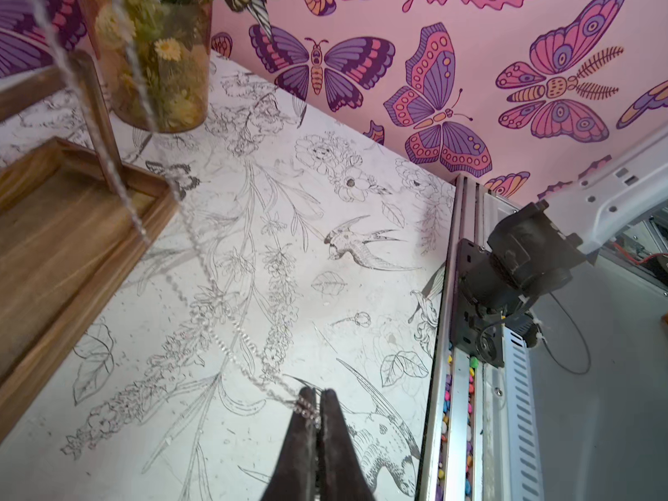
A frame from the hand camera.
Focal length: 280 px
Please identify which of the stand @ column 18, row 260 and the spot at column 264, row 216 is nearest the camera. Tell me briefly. The nearer one is the stand @ column 18, row 260.
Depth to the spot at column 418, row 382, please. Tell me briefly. The spot at column 418, row 382 sits about 33.5 cm away.
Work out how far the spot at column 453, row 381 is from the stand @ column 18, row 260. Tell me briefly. Approximately 48.2 cm.
